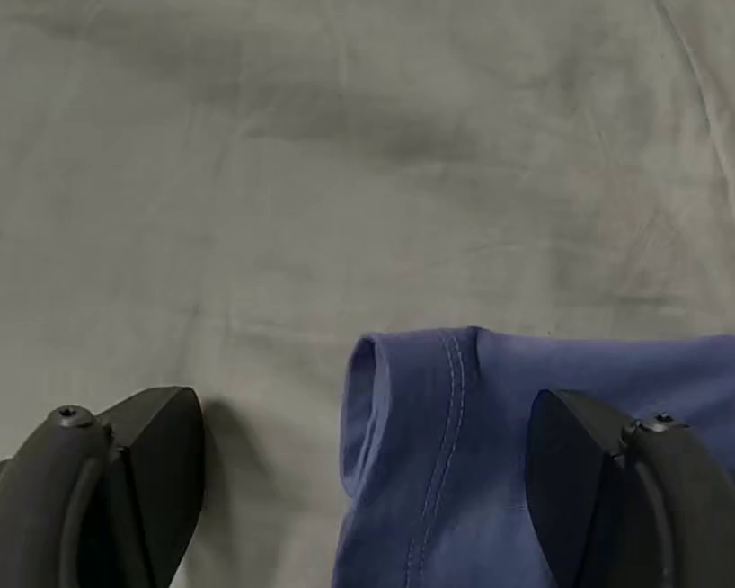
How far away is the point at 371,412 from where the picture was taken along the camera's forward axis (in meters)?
0.11

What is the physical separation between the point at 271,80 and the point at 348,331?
71 mm

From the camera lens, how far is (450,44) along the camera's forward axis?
13.5 cm

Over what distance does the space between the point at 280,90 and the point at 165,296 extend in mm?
62

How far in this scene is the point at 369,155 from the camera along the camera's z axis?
0.404 ft

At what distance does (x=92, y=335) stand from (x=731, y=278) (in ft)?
0.53

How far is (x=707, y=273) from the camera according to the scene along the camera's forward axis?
0.12 meters

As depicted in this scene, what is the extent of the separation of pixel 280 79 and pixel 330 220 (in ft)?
0.14

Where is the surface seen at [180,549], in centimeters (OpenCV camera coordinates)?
(-3.6, 5.3, 9.2)

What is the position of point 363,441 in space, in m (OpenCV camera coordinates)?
(-0.001, 0.031, 0.106)

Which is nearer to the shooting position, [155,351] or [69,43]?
[155,351]

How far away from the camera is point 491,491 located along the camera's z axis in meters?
0.11

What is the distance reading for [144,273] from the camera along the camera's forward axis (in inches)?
4.39

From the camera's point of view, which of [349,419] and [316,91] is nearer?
[349,419]

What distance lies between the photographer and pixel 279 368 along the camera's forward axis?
108 millimetres

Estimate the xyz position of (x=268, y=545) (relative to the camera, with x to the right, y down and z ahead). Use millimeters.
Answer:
(-20, 52, 98)

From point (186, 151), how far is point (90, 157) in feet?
0.09

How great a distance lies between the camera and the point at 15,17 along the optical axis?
0.13 m

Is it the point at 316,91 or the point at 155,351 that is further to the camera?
the point at 316,91

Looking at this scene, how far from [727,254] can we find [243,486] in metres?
0.14

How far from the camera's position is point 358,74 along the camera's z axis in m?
0.13
